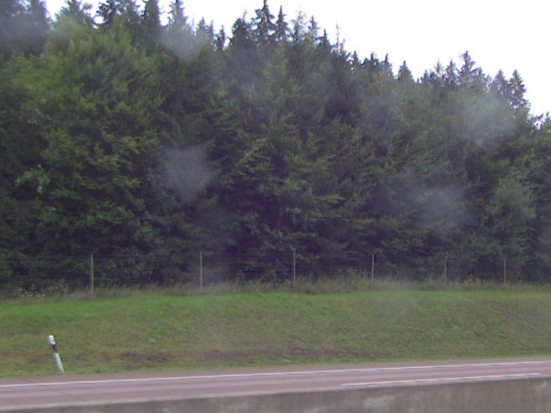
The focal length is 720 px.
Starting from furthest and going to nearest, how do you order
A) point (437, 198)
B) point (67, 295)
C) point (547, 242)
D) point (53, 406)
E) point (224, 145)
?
point (547, 242), point (437, 198), point (224, 145), point (67, 295), point (53, 406)

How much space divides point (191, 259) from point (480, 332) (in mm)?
14641

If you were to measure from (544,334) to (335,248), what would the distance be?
39.5ft

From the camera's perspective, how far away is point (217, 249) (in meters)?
39.9

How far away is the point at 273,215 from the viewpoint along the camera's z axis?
3820 centimetres

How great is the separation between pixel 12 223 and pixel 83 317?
8.43 metres

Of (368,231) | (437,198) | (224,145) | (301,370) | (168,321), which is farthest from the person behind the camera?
(437,198)

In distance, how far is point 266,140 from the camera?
1500 inches

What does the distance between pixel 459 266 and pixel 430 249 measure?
7.19ft

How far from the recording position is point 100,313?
27.1 metres

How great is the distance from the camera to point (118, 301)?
28767 millimetres

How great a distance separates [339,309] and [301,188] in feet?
26.1

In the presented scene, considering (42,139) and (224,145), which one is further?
(224,145)

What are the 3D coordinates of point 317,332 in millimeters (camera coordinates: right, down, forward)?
(1757, 4996, 29473)

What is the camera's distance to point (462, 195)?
150 feet

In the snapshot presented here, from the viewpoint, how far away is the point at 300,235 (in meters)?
38.2

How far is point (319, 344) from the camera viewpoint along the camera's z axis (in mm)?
28499

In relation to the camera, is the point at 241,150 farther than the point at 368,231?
No

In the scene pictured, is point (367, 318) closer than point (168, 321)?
No

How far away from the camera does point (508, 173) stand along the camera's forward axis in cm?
4818

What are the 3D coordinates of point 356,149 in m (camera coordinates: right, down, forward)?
(4.57, -3.03, 41.19)

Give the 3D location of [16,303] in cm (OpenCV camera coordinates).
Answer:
(-987, 357, 2753)

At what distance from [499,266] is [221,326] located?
25.0m
